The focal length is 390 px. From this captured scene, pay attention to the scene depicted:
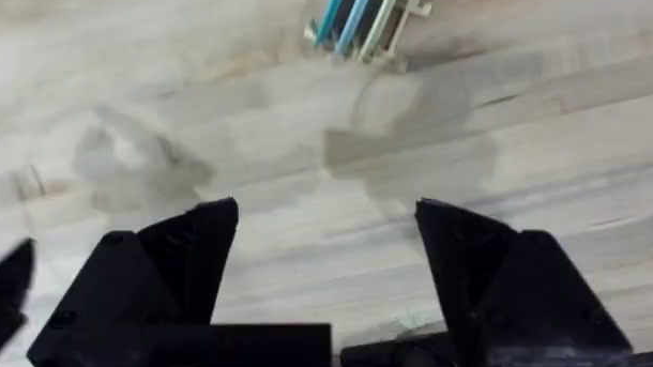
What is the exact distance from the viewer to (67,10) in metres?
0.500

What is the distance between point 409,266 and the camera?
0.502 meters

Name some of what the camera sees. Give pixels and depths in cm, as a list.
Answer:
- dish rack (399, 18): 45.2 cm

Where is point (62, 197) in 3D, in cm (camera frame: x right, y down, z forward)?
(-36.5, 1.9, 53.9)

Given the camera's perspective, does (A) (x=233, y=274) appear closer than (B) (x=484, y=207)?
No

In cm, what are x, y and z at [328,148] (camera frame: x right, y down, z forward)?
(0.2, -4.4, 49.0)

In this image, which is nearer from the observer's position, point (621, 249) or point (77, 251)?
point (621, 249)

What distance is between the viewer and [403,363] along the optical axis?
50.8cm

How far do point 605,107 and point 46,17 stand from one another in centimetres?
69.8

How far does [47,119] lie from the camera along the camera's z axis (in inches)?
20.67

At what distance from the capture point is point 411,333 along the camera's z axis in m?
0.515

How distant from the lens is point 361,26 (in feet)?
1.482

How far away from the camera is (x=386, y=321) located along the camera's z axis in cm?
51.5

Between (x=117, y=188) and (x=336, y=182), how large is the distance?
0.979 ft

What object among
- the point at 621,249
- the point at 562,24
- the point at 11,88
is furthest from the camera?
the point at 11,88

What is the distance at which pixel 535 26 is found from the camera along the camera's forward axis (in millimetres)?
445

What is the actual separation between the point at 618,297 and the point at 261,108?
1.626 ft

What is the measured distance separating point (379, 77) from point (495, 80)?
5.29 inches
